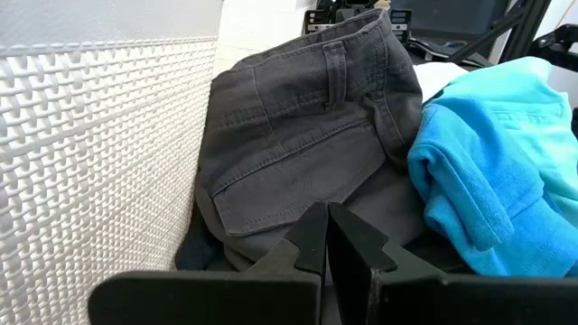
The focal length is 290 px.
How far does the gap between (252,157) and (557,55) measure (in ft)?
3.44

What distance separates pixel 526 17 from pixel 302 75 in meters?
0.68

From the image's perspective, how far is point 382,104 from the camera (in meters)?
0.21

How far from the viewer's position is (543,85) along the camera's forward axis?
11.58 inches

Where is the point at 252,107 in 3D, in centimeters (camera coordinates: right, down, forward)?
(-2.8, -4.2, 21.3)

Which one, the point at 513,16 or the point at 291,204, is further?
the point at 513,16

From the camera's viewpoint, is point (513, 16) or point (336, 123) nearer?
point (336, 123)

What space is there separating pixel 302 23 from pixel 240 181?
427 mm

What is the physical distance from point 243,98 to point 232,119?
0.056 feet

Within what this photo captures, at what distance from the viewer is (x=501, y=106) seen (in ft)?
0.93

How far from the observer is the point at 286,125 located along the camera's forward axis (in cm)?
21.7

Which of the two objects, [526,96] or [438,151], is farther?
[526,96]

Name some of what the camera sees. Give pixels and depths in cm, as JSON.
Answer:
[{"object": "dark grey garment", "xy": [307, 135], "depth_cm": 21.3}]

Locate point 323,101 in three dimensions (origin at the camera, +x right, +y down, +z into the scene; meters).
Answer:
(0.023, -0.046, 0.210)

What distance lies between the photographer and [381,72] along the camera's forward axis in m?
0.20

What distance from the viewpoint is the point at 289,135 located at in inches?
8.54

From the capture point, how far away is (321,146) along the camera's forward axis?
21.5 centimetres

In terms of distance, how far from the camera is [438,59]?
954 mm
